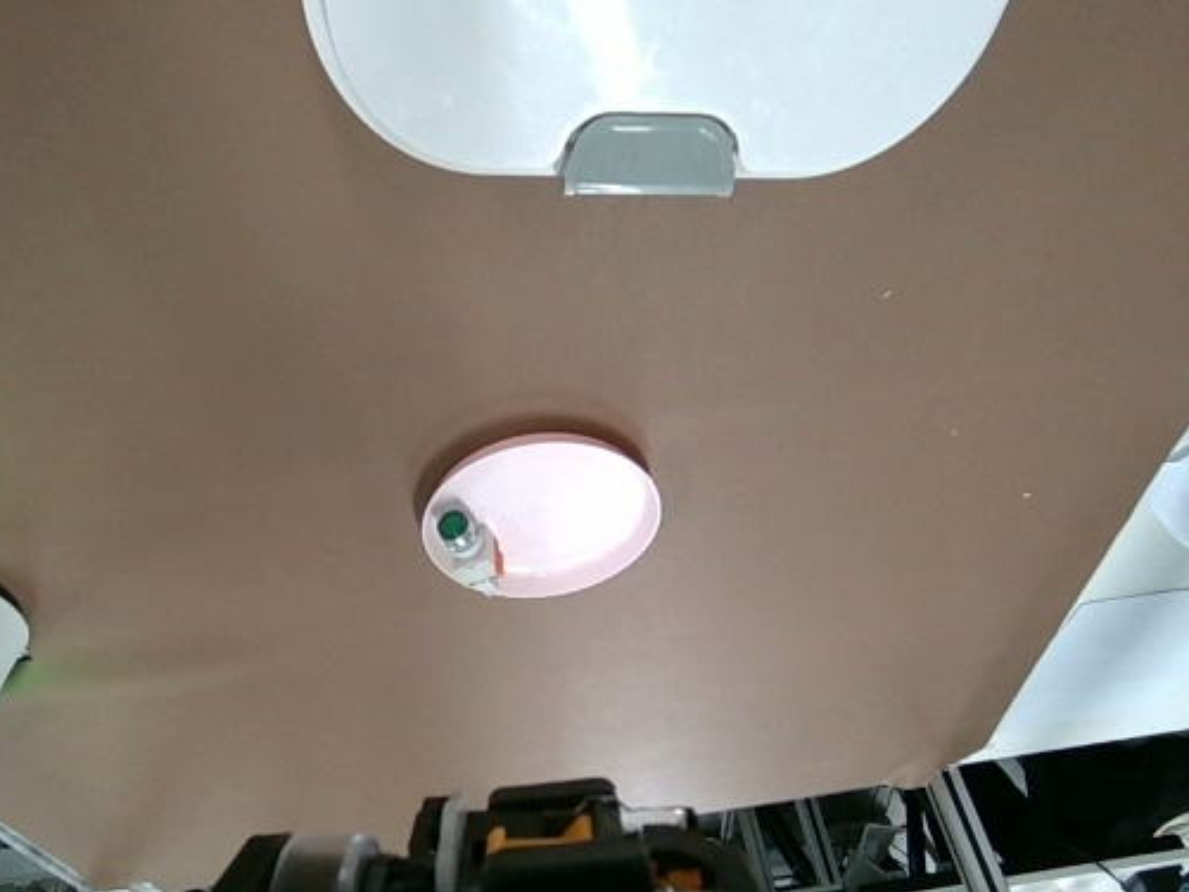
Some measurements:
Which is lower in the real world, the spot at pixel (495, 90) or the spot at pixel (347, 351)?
The spot at pixel (347, 351)
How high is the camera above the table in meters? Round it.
0.47 metres
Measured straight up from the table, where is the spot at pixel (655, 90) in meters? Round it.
0.15 metres
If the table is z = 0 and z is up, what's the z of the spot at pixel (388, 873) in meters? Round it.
0.42 metres
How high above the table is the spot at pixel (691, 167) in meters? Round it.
0.16 metres
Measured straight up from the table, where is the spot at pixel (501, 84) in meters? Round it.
0.15 metres
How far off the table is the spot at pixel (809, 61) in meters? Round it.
0.15 metres
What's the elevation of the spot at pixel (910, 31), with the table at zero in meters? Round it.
0.15 metres
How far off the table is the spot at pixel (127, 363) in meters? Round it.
0.00 metres
